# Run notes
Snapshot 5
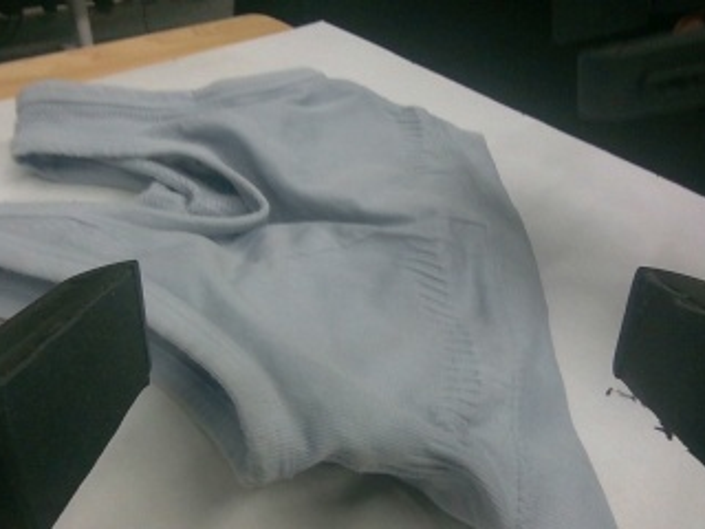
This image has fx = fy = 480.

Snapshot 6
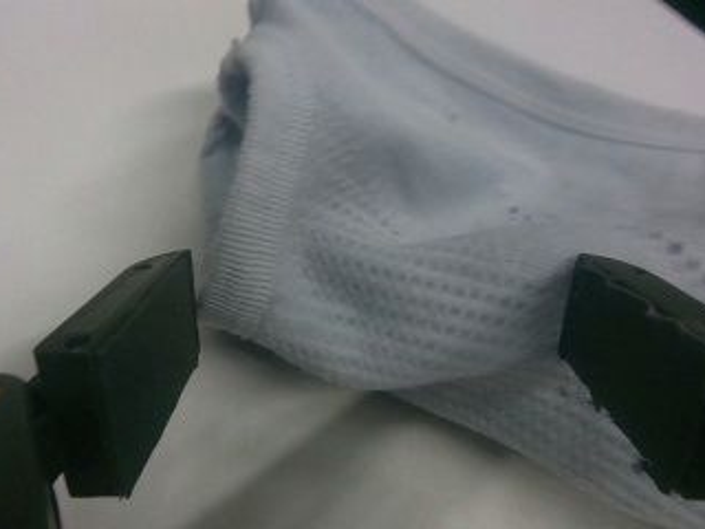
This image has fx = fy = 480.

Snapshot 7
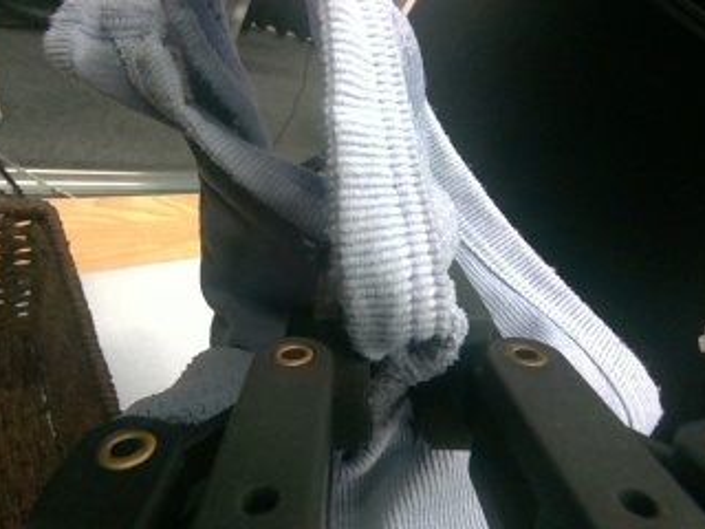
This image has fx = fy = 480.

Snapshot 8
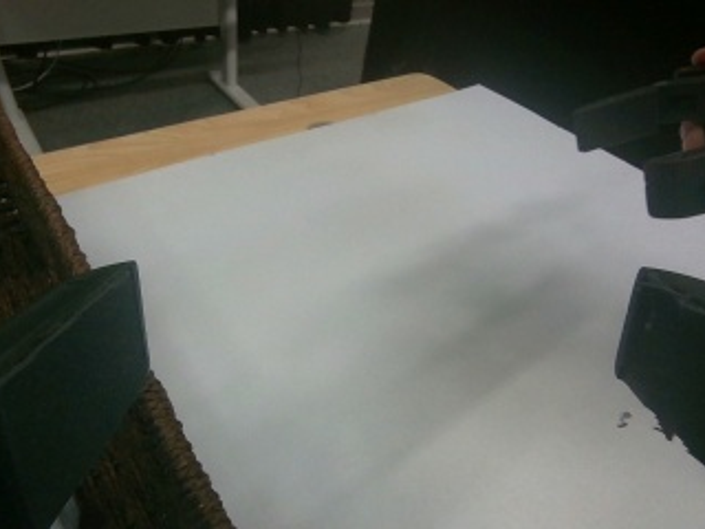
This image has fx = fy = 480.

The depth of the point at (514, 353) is 12.7 inches.
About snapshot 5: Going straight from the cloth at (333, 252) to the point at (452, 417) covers 3.8 inches.
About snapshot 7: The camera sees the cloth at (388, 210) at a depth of 3.1 inches.
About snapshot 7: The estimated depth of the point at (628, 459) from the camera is 2.1 inches.
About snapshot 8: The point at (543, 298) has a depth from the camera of 14.4 inches.
